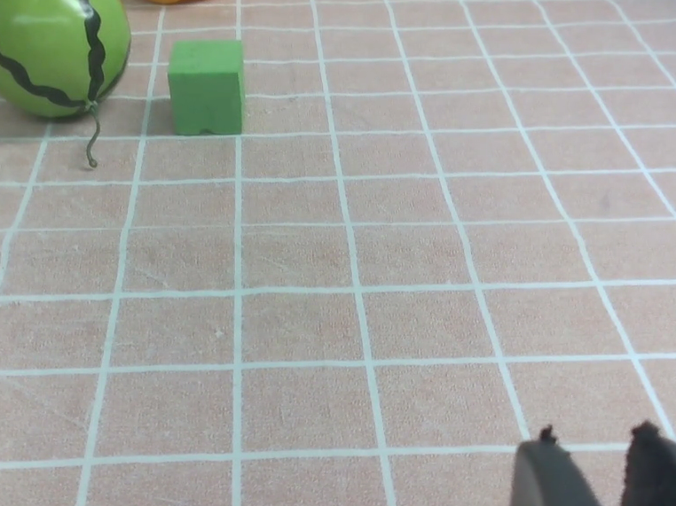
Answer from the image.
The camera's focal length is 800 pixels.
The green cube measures 0.036 m across.
